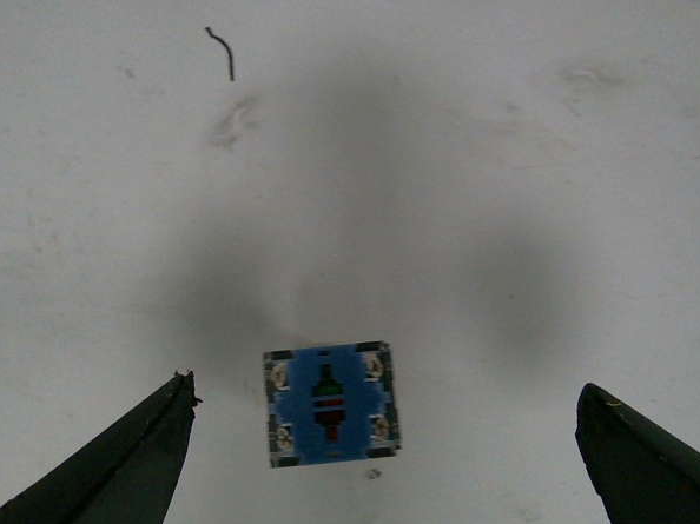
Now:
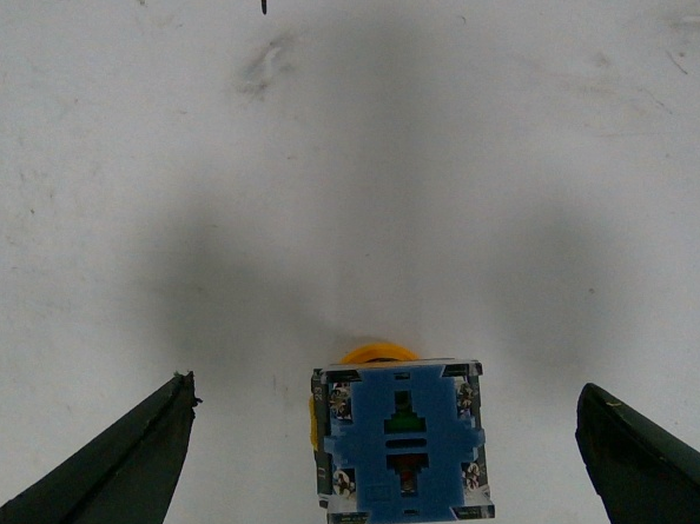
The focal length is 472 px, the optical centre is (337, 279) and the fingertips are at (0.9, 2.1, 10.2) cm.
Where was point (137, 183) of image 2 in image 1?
[127, 223]
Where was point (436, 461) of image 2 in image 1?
[351, 415]
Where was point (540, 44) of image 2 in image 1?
[459, 96]
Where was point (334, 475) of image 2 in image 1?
[277, 431]
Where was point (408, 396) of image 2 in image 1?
[329, 367]
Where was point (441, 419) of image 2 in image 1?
[354, 384]
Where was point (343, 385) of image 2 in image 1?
[281, 362]
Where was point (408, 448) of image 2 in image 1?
[330, 406]
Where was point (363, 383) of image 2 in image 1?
[295, 359]
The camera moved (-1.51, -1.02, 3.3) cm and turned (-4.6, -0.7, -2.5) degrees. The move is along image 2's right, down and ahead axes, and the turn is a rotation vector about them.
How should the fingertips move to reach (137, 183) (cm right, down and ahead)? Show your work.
Match in image 1: (127, 223)
Lens distortion: small
Without the rotation = (127, 223) rotated by (4.6, 0.7, 2.5) degrees = (135, 175)
Parallax in y = 175 − 183 = -8 px, too small to triangulate
Estimated depth ≈ 18.3 cm
Right of the camera = (x − centre x) × depth ÷ focal length = (137 − 337) × 18.3 ÷ 472 = -7.8 cm
Down from the camera = (y − centre y) × depth ÷ focal length = (183 − 279) × 18.3 ÷ 472 = -3.7 cm
From the fingertips = (right, down, depth) − fingertips = (-7.8, -3.7, 18.3) − (0.9, 2.1, 10.2) = (-8.7, -5.8, 8.1) cm
Between the fingers? no
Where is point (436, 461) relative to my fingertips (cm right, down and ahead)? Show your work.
Match in image 1: (351, 415)
Lens distortion: small
Without the rotation = (351, 415) rotated by (4.6, 0.7, 2.5) degrees = (351, 375)
Parallax in y = 375 − 461 = -86 px
Pixels from centre = 375 − 279 = 96 px
Depth = (focal length × move down − pixels from centre × move ahead) ÷ parallax = (472 × (-1.02) − 96 × 3.3) ÷ (-86) = (-481.44 − 316.8) ÷ (-86) = -798.24 ÷ (-86) = 9.3 cm
Right of the camera = (x − centre x) × depth ÷ focal length = (436 − 337) × 9.3 ÷ 472 = 2.0 cm
Down from the camera = (y − centre y) × depth ÷ focal length = (461 − 279) × 9.3 ÷ 472 = 3.6 cm
From the fingertips = (right, down, depth) − fingertips = (2.0, 3.6, 9.3) − (0.9, 2.1, 10.2) = (1.1, 1.5, -0.9) cm
Between the fingers? yes
